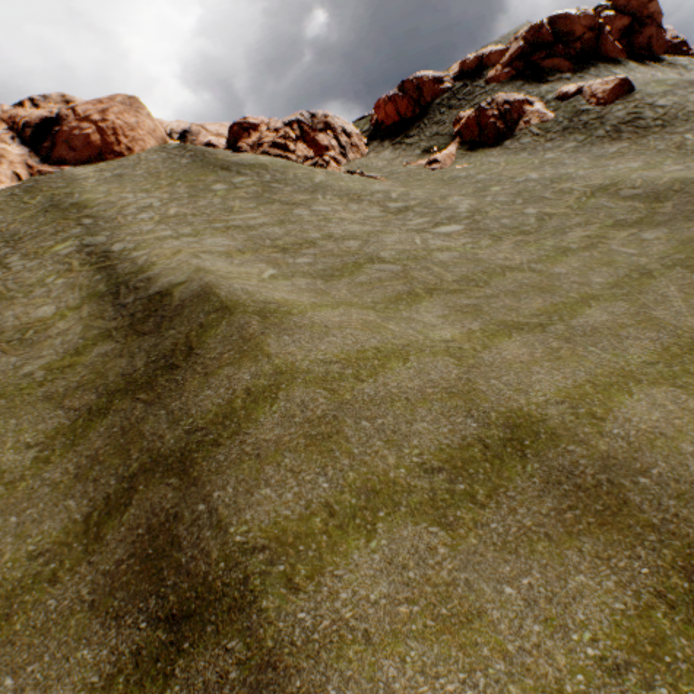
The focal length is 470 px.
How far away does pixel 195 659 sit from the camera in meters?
5.93

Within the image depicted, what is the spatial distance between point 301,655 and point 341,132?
43008 millimetres

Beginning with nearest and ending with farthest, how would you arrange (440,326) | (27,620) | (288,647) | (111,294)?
(288,647)
(27,620)
(440,326)
(111,294)

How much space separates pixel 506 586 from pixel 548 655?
88cm

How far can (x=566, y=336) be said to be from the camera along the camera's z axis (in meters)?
11.4

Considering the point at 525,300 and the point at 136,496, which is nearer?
the point at 136,496

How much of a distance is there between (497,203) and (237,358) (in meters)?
17.6

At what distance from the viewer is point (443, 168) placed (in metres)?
32.8

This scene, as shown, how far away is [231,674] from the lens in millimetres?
5612

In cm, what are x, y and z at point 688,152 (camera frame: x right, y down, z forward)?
(1783, -1014, 2291)

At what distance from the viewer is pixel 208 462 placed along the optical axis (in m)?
8.25

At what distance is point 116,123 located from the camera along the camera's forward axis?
36.6 meters

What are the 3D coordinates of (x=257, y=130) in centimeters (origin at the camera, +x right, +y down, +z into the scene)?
(-762, -1887, 4102)

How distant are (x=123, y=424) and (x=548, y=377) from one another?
9.10m

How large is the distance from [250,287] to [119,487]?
653 cm

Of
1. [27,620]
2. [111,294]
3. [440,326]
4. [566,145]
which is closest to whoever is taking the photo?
[27,620]

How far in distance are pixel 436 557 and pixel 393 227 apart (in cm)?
1695

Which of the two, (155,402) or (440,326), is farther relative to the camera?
(440,326)

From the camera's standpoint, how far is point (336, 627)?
228 inches

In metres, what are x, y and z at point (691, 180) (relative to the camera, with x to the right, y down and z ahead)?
(14.86, -7.19, 18.96)

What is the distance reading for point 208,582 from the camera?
661 cm

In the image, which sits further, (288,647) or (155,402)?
(155,402)

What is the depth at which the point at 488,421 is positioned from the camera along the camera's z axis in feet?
28.5
